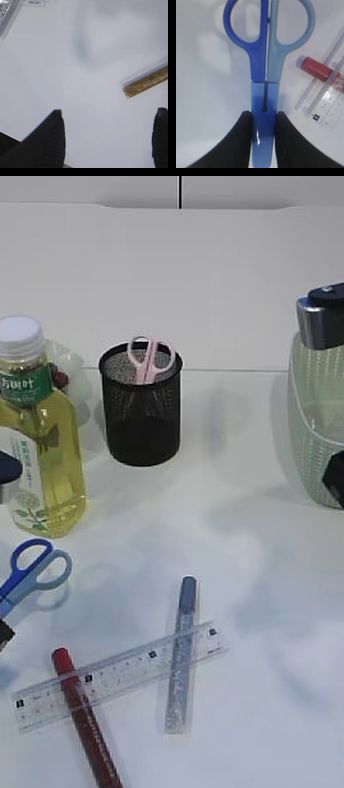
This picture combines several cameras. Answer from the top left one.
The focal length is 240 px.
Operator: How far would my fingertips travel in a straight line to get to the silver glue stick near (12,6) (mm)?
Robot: 195 mm.
